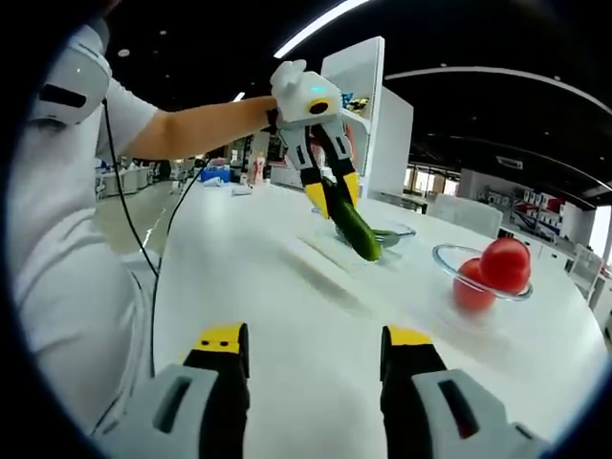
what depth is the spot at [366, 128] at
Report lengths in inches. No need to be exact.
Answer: Looks like 46 inches.
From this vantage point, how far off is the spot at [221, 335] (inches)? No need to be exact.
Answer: About 3 inches from the camera.
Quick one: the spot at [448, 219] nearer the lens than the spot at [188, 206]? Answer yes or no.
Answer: No.
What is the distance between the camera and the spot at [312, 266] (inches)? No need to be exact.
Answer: I'd say 12 inches.
